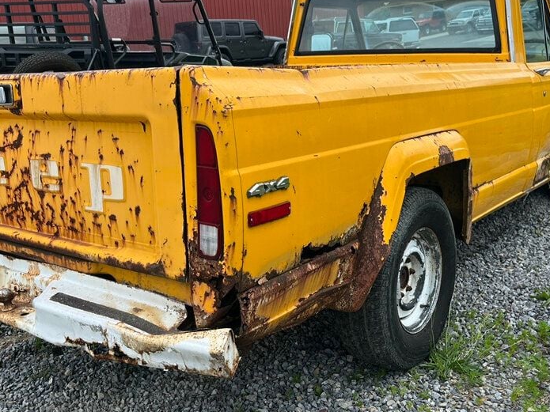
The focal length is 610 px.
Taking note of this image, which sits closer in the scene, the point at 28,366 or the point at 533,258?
the point at 28,366

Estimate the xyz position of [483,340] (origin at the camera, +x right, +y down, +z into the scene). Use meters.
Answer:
(1.13, 0.73, 3.35)

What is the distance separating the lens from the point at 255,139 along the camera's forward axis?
2016 millimetres

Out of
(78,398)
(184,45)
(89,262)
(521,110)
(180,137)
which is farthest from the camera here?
(184,45)

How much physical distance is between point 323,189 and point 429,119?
921 mm

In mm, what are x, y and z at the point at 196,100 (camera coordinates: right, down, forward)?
(-250, -339, 1940)

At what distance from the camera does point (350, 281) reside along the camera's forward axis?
259cm

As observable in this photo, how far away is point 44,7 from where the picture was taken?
1289 centimetres

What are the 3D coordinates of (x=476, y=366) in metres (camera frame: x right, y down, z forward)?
(1.02, 0.81, 3.10)

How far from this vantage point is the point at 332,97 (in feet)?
7.67

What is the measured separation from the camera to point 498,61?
12.7ft

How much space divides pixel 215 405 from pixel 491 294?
2046 mm

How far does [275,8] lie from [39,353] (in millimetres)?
21059

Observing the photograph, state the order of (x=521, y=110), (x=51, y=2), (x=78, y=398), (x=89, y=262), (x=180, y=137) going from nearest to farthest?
(x=180, y=137) → (x=89, y=262) → (x=78, y=398) → (x=521, y=110) → (x=51, y=2)

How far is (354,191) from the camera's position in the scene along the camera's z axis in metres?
2.49

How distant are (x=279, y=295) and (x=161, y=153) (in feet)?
2.18

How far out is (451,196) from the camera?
3435 mm

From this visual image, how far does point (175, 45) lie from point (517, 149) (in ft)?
15.2

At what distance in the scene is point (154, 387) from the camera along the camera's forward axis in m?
2.99

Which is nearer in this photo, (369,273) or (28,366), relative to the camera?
(369,273)

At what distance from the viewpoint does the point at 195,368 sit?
79.4 inches

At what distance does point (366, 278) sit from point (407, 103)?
32.2 inches

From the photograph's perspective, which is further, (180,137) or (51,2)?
(51,2)
